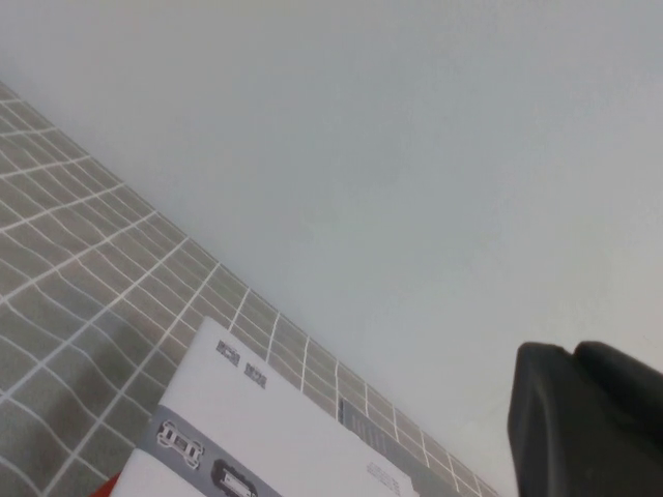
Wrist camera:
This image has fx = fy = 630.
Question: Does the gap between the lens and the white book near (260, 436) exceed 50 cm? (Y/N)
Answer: N

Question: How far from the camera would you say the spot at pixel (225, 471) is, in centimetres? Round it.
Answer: 32 cm

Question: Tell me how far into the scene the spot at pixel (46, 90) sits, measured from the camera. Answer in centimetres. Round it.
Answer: 73 cm

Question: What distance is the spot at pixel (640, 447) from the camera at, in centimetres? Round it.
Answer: 8 cm

